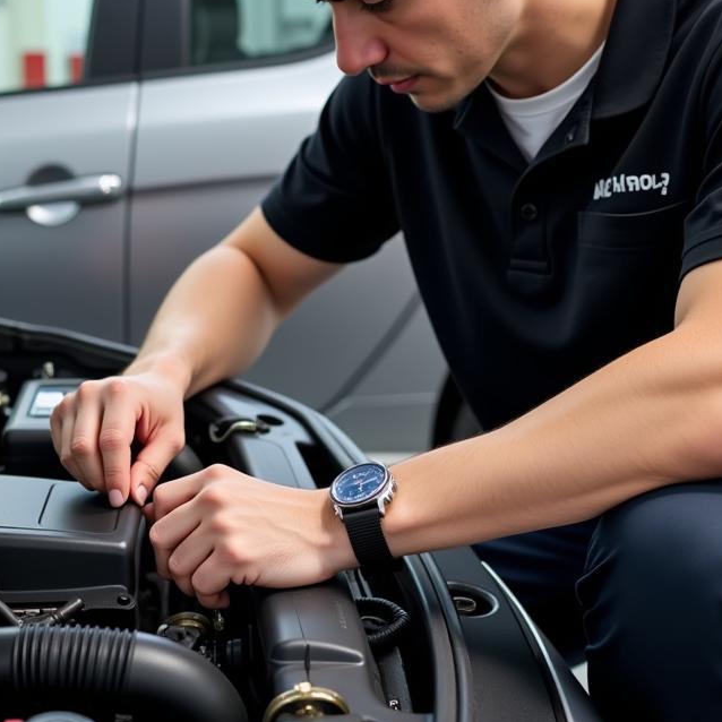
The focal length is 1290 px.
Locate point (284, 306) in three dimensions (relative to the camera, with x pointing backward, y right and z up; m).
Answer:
(-1.68, -0.10, 0.07)

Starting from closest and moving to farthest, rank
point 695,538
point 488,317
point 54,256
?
1. point 695,538
2. point 488,317
3. point 54,256

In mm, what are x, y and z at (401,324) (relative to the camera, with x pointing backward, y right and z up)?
(-2429, 75, 70)

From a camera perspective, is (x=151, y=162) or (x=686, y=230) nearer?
(x=686, y=230)

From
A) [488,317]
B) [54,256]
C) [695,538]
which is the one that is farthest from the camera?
[54,256]

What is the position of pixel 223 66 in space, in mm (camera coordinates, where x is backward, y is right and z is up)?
(-2442, -264, 567)

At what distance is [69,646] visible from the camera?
35.3 inches

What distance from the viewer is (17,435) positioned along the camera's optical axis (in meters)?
1.32

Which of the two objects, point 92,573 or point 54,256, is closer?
point 92,573

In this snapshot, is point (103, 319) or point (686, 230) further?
point (103, 319)

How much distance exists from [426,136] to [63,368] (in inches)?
20.5

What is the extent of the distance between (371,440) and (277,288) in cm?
94

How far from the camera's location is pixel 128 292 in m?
2.34

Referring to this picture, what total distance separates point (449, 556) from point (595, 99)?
19.3 inches

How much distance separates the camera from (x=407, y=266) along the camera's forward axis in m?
2.41

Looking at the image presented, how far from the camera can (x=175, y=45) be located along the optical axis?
243 cm

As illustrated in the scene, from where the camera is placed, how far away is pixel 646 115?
128 centimetres

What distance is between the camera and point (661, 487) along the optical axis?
1.07m

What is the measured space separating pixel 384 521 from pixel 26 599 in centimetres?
30

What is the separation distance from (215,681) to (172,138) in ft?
5.21

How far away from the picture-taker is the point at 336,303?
7.89ft

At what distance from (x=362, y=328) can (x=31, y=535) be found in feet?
4.64

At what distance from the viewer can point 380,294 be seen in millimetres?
2407
